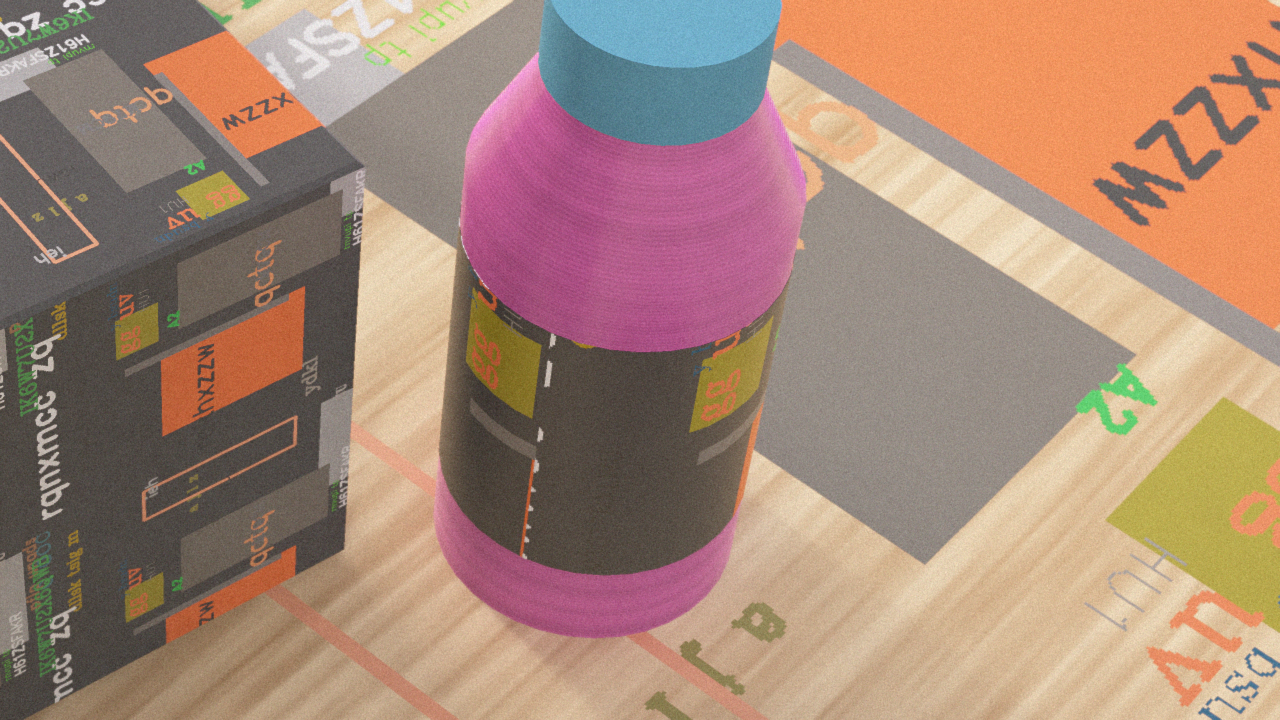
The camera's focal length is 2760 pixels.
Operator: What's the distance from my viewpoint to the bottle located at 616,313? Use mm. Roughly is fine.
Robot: The image puts the bottle located at 616,313 at a depth of 359 mm.
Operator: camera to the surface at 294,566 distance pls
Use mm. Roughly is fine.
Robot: As far as I can tell, the surface at 294,566 is 408 mm from the camera.
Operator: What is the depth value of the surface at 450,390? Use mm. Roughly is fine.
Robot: Relative to the camera, the surface at 450,390 sits at a depth of 395 mm.
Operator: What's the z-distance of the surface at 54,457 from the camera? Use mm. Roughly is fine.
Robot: The surface at 54,457 appears at a camera distance of 354 mm.
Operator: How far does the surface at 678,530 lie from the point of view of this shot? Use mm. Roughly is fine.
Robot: The image puts the surface at 678,530 at a depth of 396 mm.
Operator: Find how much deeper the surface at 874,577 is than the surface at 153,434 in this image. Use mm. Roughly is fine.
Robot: Depth-wise, the surface at 874,577 exceeds the surface at 153,434 by 59 mm.
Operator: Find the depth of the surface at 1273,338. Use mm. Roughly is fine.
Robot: From where the picture was taken, the surface at 1273,338 is about 469 mm away.
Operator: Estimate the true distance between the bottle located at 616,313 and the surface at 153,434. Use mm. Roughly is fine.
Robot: A string stretched from the bottle located at 616,313 to the surface at 153,434 would measure 63 mm.
